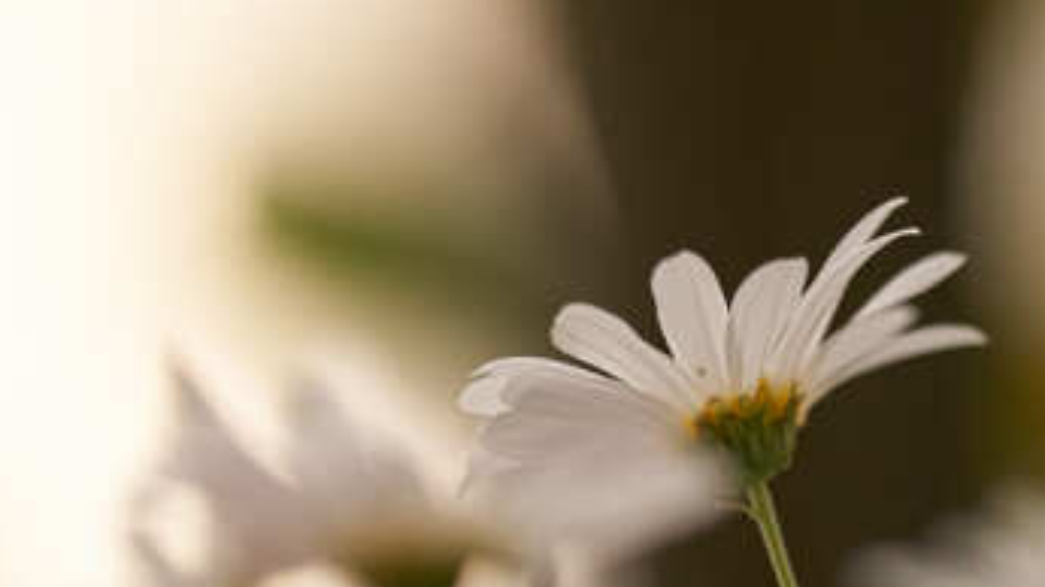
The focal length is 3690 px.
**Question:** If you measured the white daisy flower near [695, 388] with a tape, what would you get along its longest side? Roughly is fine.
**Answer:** around 5 centimeters

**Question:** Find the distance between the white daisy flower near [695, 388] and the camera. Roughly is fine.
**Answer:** around 35 centimeters

